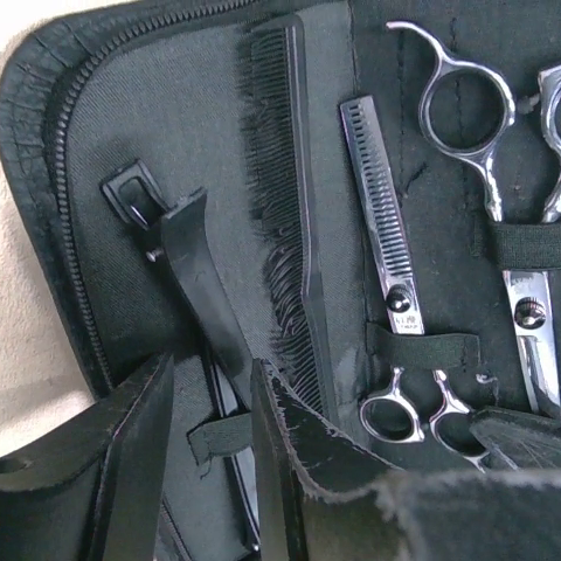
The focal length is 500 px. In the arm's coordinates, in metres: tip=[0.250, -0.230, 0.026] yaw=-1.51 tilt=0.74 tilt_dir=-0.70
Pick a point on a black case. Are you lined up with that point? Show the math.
Black case: pixel (118, 94)
Where the gripper would land, going straight down: (195, 354)
Error right in the picture ≈ -0.019 m
Error up in the picture ≈ 0.075 m
Picture right, in the arm's axes = (cos(yaw), sin(yaw)) = (cos(-1.51), sin(-1.51)) = (0.061, -0.998)
Picture up, in the arm's axes = (-sin(yaw), cos(yaw)) = (0.998, 0.061)
Move = error right · picture right + error up · picture up = -0.019 · (0.061, -0.998) + 0.075 · (0.998, 0.061) = (0.074, 0.024) m
Goal = tip + move = (0.250, -0.230) + (0.074, 0.024) = (0.324, -0.206) m
Distance to move = √(0.074² + 0.024²) = 0.078 m
Lined up (within 0.02 m)? 0.078 ≥ 0.02, so no
